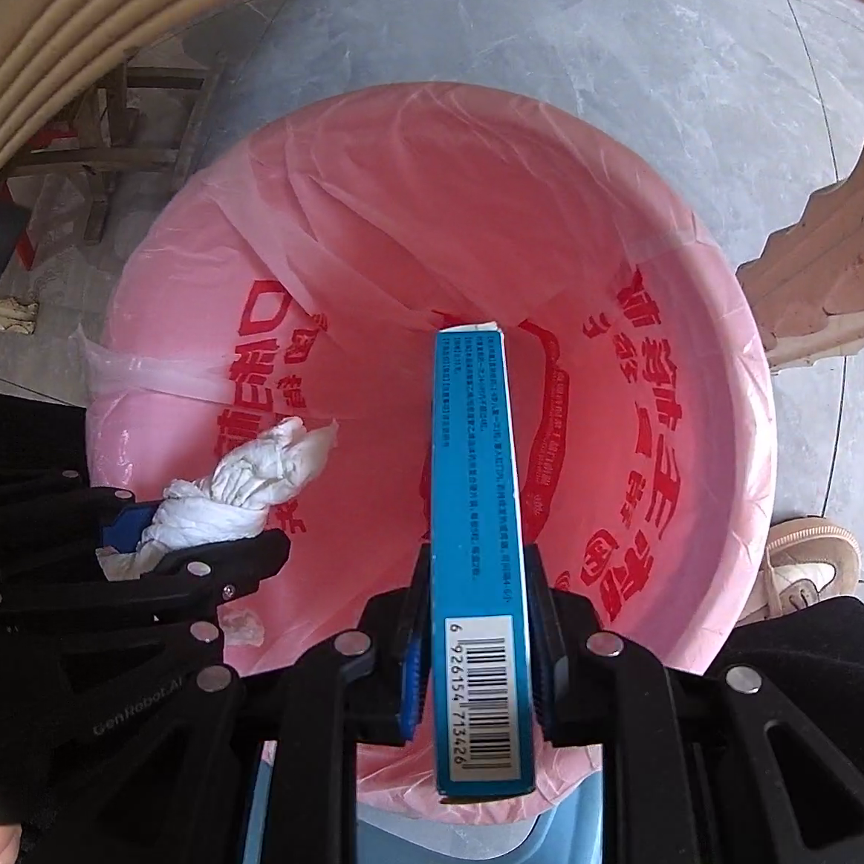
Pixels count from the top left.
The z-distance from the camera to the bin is 11.2 centimeters.
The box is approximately 1.9 centimeters in width.
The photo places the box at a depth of 8.9 centimeters.
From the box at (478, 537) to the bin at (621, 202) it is 9.9 centimeters.
